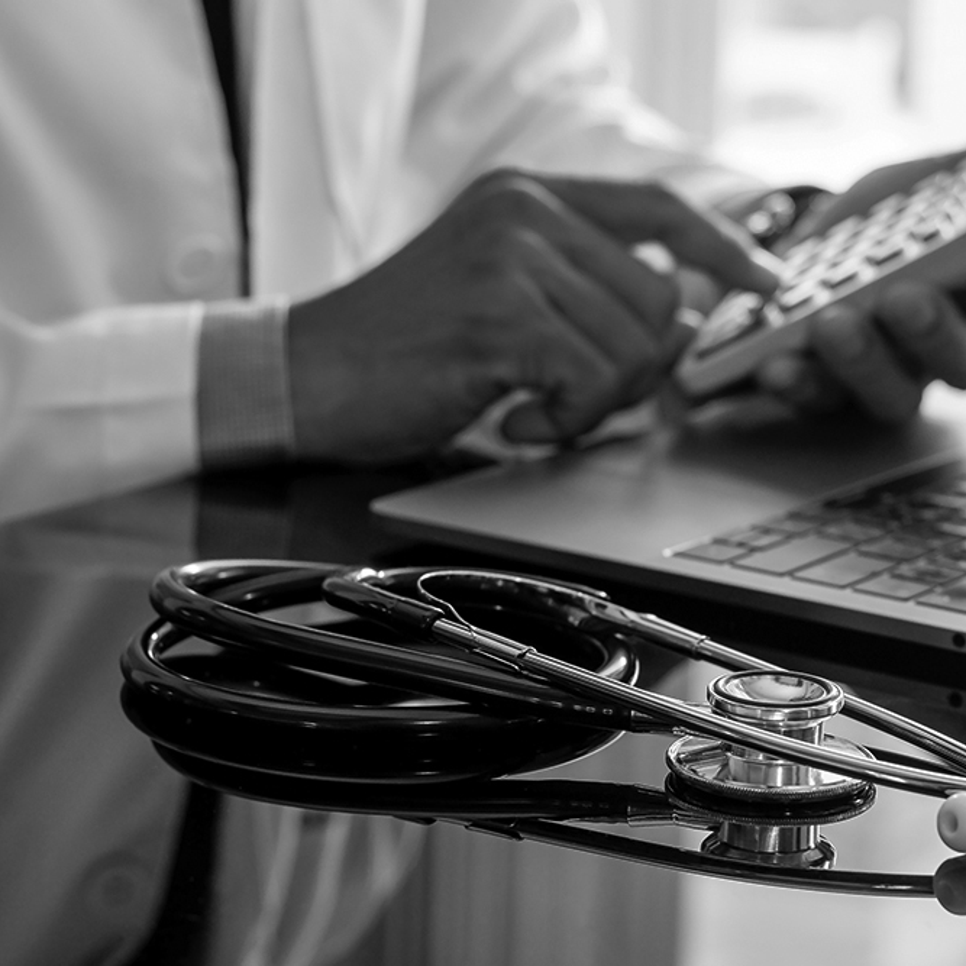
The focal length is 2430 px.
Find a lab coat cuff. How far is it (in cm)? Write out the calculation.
Pixel: (244, 384)
Edge pixels: (242, 465), (245, 300)
Size in pixels = √((245 - 242)² + (465 - 300)²) = 165 px
Actual size ≈ 6.4 cm
Depth = focal length · actual size / size in pixels = 2430 · 6.4 / 165 = 94.3 cm
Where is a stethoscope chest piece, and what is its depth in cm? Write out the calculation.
Pixel: (762, 768)
Edge pixels: (666, 752), (869, 752)
Size in pixels = 869 - 666 = 203 px
Actual size ≈ 4.5 cm
Depth = focal length · actual size / size in pixels = 2430 · 4.5 / 203 = 53.9 cm
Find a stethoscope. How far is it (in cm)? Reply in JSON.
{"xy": [529, 698], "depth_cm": 55.0}
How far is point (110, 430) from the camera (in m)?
0.935
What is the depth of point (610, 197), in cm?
97.5
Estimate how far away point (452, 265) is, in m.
0.956
